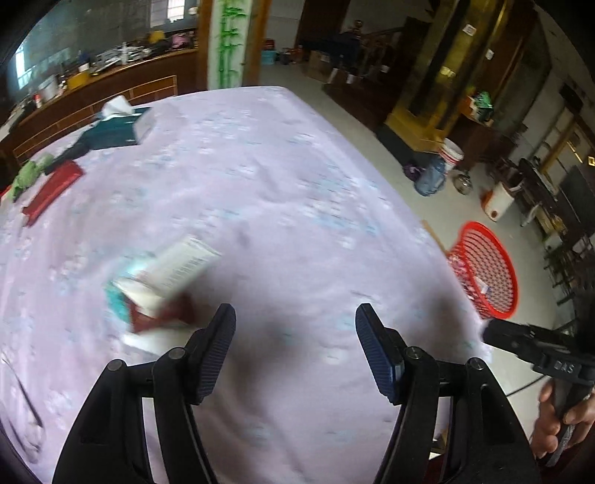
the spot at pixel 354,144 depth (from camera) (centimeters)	191.6
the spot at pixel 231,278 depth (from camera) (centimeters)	25.4
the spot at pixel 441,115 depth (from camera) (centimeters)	145.1
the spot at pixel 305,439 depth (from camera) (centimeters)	16.9
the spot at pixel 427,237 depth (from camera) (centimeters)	33.9
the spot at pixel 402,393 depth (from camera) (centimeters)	6.2
